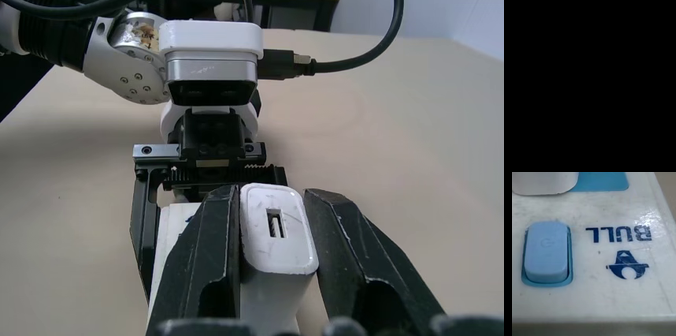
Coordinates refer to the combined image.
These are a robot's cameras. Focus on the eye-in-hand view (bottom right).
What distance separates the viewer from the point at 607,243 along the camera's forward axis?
7.1 cm

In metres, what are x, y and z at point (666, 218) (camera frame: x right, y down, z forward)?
(0.021, -0.011, 0.079)

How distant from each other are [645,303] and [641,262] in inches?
0.44

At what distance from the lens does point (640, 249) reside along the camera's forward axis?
72 millimetres

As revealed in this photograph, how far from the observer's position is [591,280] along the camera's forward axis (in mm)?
66

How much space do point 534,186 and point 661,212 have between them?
3.9cm

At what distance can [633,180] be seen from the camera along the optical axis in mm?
88

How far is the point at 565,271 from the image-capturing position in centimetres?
6.4

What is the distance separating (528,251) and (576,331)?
0.075 ft

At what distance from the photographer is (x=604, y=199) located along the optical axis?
3.17 inches

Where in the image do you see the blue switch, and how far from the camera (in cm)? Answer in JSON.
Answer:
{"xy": [546, 253], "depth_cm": 6.5}

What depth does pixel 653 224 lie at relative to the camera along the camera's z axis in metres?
0.08

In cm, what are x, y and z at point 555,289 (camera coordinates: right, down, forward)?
(-1.0, 0.9, 6.3)

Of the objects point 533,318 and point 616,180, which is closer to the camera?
point 533,318

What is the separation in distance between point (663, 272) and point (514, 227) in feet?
0.14

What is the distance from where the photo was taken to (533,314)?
0.06 m

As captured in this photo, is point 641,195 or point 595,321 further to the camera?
point 641,195
